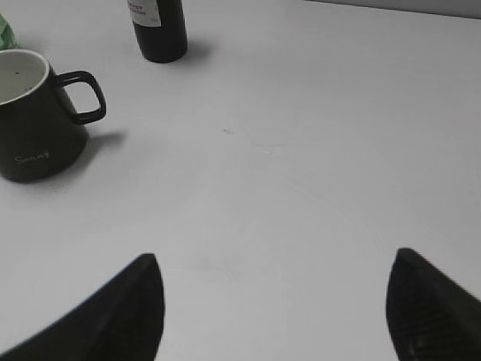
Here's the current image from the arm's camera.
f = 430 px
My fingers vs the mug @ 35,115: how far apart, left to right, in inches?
Roughly 7.7 inches left for the mug @ 35,115.

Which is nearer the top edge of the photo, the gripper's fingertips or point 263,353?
The gripper's fingertips are nearer the top of the photo than point 263,353.

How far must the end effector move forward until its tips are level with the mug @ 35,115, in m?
0.261 meters or so.

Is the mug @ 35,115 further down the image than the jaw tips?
No.

